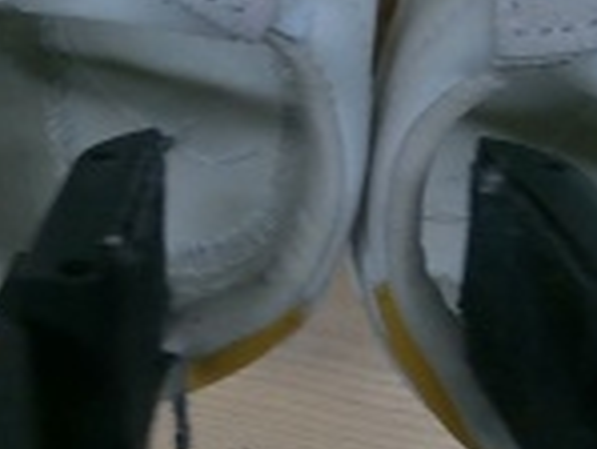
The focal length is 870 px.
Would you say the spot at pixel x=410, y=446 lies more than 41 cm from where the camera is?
nope
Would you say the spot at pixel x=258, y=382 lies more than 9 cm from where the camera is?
yep
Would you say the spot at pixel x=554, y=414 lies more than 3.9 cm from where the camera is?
yep
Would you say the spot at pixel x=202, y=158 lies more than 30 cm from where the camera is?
nope
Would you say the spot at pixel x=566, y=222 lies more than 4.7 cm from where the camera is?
yep
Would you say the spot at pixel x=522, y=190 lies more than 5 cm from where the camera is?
yep
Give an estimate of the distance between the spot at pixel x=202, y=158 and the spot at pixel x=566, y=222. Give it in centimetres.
7.2
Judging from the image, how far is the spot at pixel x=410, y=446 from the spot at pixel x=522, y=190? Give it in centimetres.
10.8
